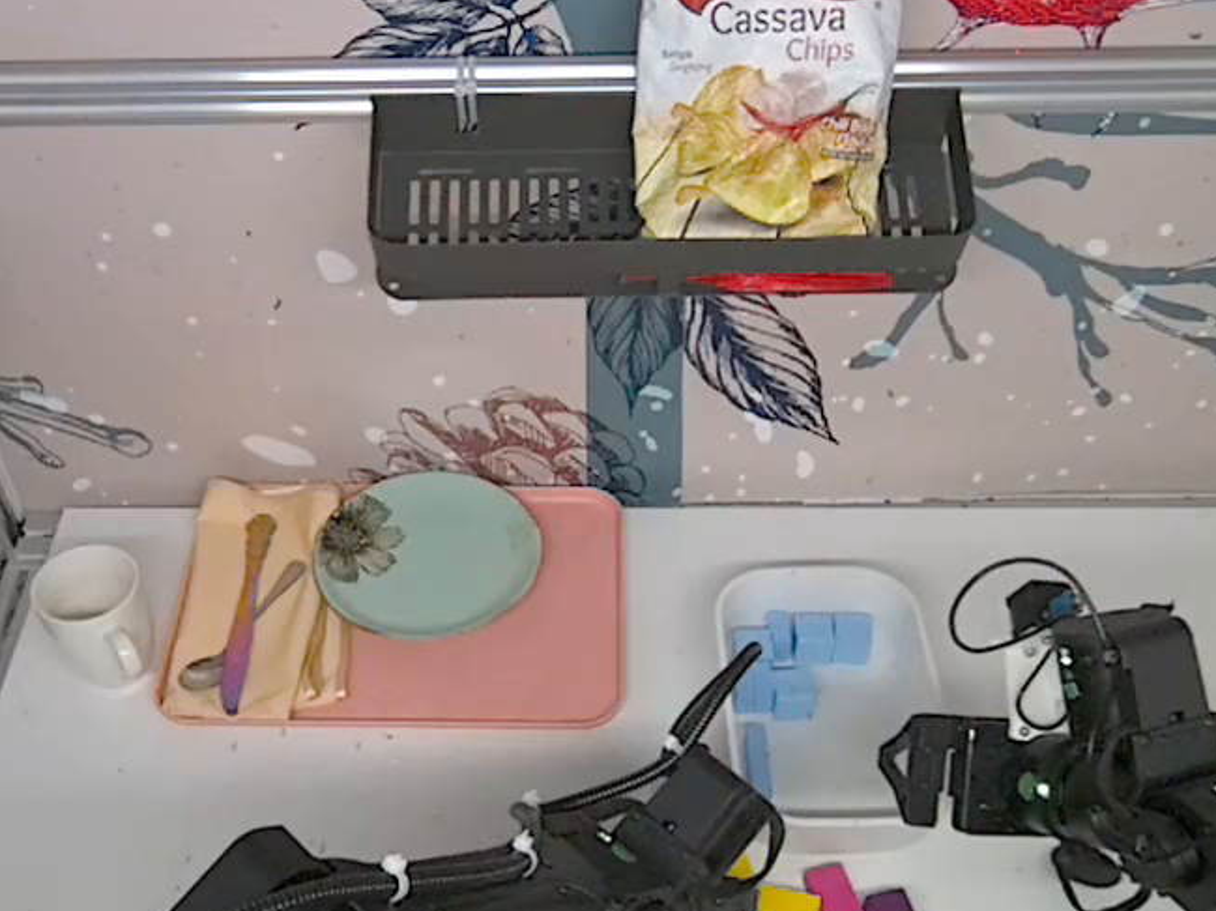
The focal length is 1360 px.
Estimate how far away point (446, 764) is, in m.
1.04
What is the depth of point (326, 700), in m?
1.08
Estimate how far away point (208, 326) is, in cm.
112.3
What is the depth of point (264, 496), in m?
1.23
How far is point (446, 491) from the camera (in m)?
1.22
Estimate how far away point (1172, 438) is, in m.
1.22
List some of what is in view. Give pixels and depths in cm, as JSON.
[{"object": "purple handled spoon", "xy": [234, 670], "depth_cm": 110.6}]
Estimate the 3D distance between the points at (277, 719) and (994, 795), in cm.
56.0
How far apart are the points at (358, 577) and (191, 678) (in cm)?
16.4
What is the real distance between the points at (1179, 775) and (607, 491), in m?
0.66
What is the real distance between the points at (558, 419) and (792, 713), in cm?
33.8
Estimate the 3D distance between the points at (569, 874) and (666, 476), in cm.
63.6
